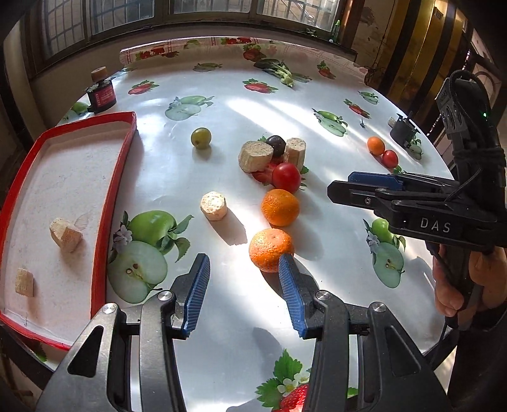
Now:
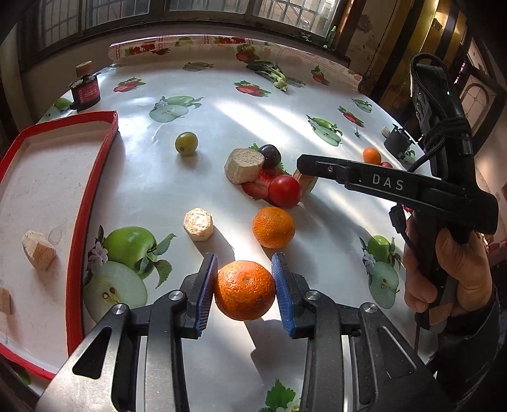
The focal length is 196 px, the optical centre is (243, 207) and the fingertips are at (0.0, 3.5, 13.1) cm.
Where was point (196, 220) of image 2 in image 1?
[211, 201]
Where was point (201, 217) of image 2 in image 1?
[215, 199]
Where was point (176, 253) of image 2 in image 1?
[194, 231]
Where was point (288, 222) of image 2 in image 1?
[292, 201]
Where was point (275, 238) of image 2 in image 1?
[281, 215]
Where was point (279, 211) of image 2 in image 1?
[284, 192]
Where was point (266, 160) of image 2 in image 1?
[275, 151]
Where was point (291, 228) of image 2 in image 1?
[296, 205]
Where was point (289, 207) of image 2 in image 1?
[292, 190]
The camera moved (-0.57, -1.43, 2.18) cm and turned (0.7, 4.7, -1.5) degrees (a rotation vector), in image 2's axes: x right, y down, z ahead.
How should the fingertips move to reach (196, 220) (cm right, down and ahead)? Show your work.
Match in image 1: (211, 201)
Lens distortion: small
With the camera's turn undone = (211, 201) rotated by (-0.7, -4.7, 1.5) degrees = (194, 202)
Shift in y = 202 - 220 = -18 px
Pixels from centre = 202 - 207 = -5 px
Depth = (focal length × move down - pixels from centre × move ahead) / shift = (196 × (-1.43) - (-5) × 2.18) / (-18) = (-280.28 - (-10.9)) / (-18) = -269.38 / (-18) = 15.0 cm
Right of the camera = (x - centre x) × depth / focal length = (196 - 243) × 15.0 / 196 = -3.6 cm
Down from the camera = (y - centre y) × depth / focal length = (220 - 207) × 15.0 / 196 = 1.0 cm
Offset = (right, down, depth) - fingertips = (-3.6, 1.0, 15.0) - (0.0, 3.5, 13.1) = (-3.6, -2.5, 1.9) cm
Between the fingers? no
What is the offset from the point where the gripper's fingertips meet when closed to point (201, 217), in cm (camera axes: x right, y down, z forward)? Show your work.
Match in image 1: (215, 199)
Lens distortion: small
With the camera's turn undone = (215, 199) rotated by (-0.7, -4.7, 1.5) degrees = (199, 200)
Shift in y = 200 - 217 = -17 px
Pixels from centre = 200 - 207 = -7 px
Depth = (focal length × move down - pixels from centre × move ahead) / shift = (196 × (-1.43) - (-7) × 2.18) / (-17) = (-280.28 - (-15.26)) / (-17) = -265.02 / (-17) = 15.6 cm
Right of the camera ≈ -3.5 cm
Down from the camera ≈ 0.8 cm
Offset = (right, down, depth) - fingertips = (-3.5, 0.8, 15.6) - (0.0, 3.5, 13.1) = (-3.5, -2.7, 2.5) cm
Between the fingers? no
